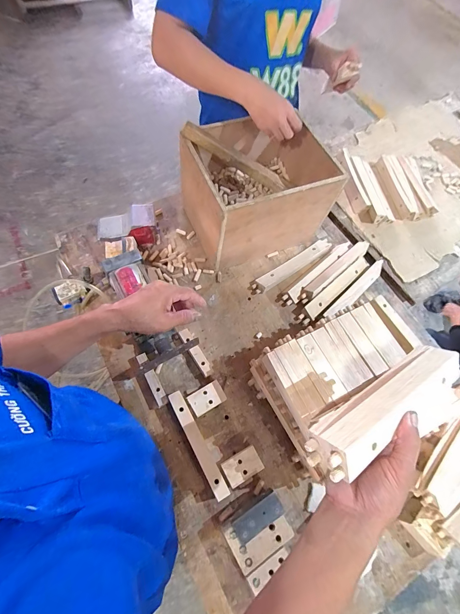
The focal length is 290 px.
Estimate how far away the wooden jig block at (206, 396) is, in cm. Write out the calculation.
Edges: (190, 408), (222, 388)
Real size ≈ 8.5 cm
Size in pixels = sqrt((222 - 190)^2 + (408 - 388)^2) = 38 px
Distance = focal length * real size / size in pixels = 290 * 8.5 / 38 = 64.9 cm
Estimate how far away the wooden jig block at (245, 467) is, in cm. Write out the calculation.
Edges: (225, 478), (259, 456)
Real size ≈ 8.4 cm
Size in pixels = sqrt((259 - 225)^2 + (478 - 456)^2) = 40 px
Distance = focal length * real size / size in pixels = 290 * 8.4 / 40 = 60.9 cm
